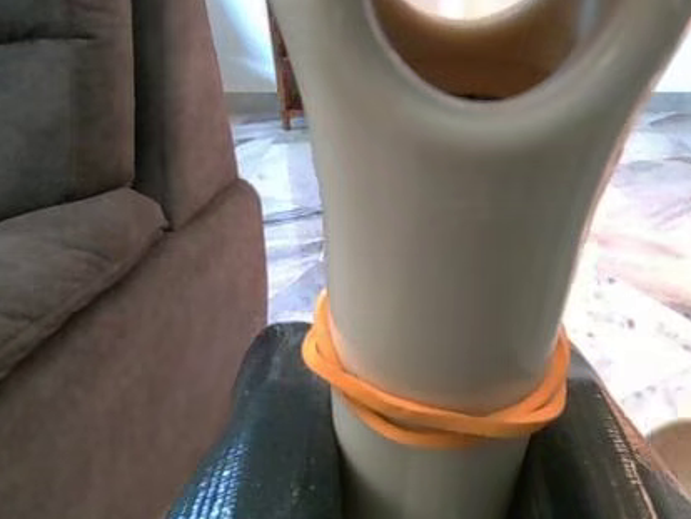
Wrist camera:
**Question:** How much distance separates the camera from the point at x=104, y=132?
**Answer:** 83.7 cm

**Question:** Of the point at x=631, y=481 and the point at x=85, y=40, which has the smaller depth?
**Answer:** The point at x=631, y=481

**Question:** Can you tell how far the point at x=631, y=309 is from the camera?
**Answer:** 142.2 cm

